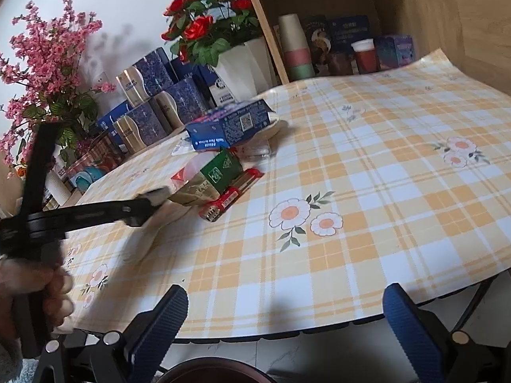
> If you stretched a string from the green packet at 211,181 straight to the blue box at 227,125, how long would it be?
7.1 cm.
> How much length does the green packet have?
8.0 cm.
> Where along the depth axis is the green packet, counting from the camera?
24.8 cm.
